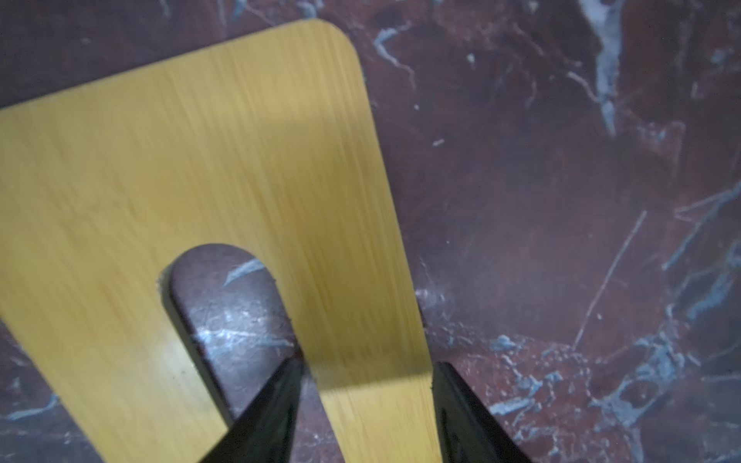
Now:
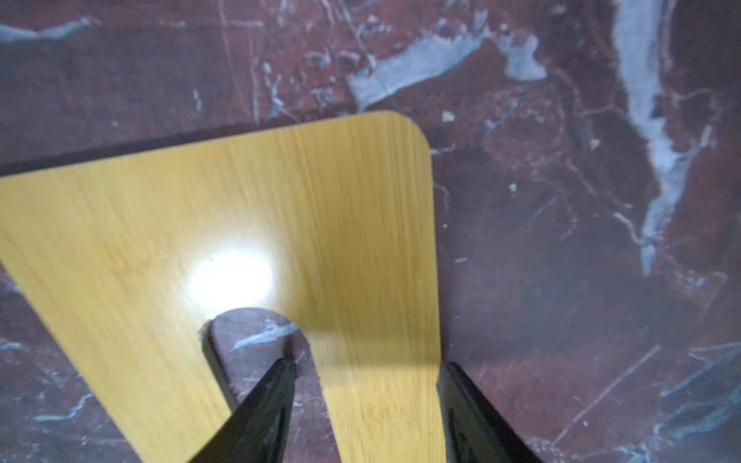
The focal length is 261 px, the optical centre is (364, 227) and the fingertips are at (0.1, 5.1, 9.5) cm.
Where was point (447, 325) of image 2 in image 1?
[439, 219]
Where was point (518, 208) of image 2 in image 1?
[480, 80]
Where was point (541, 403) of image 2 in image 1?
[550, 299]
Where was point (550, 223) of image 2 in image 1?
[512, 91]
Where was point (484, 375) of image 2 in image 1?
[486, 274]
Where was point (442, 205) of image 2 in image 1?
[409, 85]
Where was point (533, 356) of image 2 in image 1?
[529, 243]
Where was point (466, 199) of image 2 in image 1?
[430, 76]
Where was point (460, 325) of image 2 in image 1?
[451, 215]
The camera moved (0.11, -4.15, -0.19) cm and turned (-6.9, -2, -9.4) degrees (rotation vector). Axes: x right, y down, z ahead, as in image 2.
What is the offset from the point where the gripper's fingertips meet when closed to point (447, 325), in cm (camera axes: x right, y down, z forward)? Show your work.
In image 1: (439, 219)
Lens distortion: small
Corrected for the turn = (439, 219) rotated by (6.9, 2, 9.4) degrees = (453, 201)
Parallax in y = 201 - 325 = -124 px
Pixels from centre = 201 - 227 = -26 px
Depth = (focal length * move down - pixels from centre * move ahead) / parallax = (261 * (-4.15) - (-26) * (-0.19)) / (-124) = (-1083.15 - 4.94) / (-124) = -1088.09 / (-124) = 8.8 cm
Right of the camera ~ 2.8 cm
Down from the camera ~ 3.1 cm
From the fingertips = (right, down, depth) - fingertips = (2.8, 3.1, 8.8) - (0.1, 5.1, 9.5) = (2.7, -2.0, -0.7) cm
Is that point where the fingertips would close? no
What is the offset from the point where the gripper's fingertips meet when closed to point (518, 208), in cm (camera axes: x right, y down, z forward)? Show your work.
In image 1: (480, 80)
Lens distortion: small
Corrected for the turn = (480, 80) rotated by (6.9, 2, 9.4) degrees = (528, 57)
Parallax in y = 57 - 208 = -151 px
Pixels from centre = 57 - 227 = -170 px
Depth = (focal length * move down - pixels from centre * move ahead) / parallax = (261 * (-4.15) - (-170) * (-0.19)) / (-151) = (-1083.15 - 32.3) / (-151) = -1115.45 / (-151) = 7.4 cm
Right of the camera = (x - centre x) * depth / focal length = (518 - 364) * 7.4 / 261 = 4.4 cm
Down from the camera = (y - centre y) * depth / focal length = (208 - 227) * 7.4 / 261 = -0.5 cm
From the fingertips = (right, down, depth) - fingertips = (4.4, -0.5, 7.4) - (0.1, 5.1, 9.5) = (4.3, -5.6, -2.1) cm
Is that point where the fingertips would close? no
